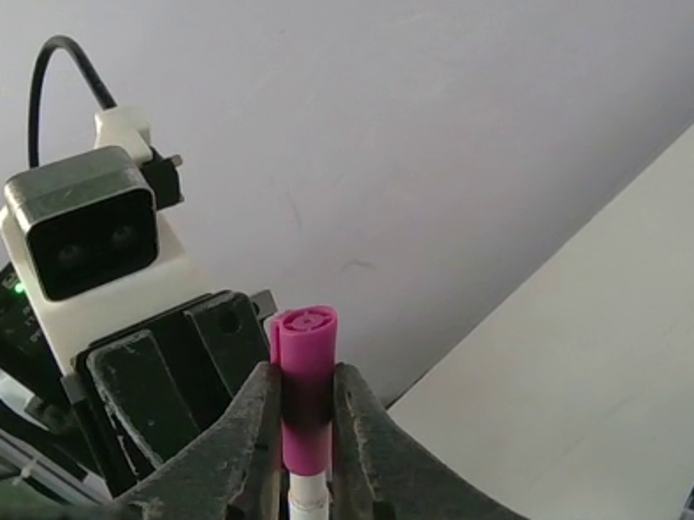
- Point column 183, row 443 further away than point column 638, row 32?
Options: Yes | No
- No
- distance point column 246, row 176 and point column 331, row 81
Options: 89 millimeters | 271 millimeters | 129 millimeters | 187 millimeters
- 129 millimeters
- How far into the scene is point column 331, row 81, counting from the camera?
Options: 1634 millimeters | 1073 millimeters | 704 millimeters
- 704 millimeters
